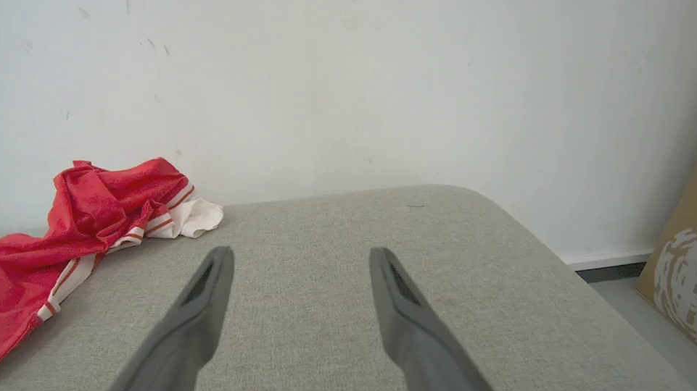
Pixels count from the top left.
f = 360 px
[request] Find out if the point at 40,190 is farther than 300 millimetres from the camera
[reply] yes
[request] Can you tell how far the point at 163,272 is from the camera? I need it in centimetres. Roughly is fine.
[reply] 34 centimetres
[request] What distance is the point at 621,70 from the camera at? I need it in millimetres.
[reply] 593 millimetres
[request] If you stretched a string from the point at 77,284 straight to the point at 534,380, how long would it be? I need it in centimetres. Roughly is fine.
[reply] 39 centimetres
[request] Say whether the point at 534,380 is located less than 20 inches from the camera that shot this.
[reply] yes
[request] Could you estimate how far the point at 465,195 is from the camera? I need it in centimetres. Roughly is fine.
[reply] 49 centimetres
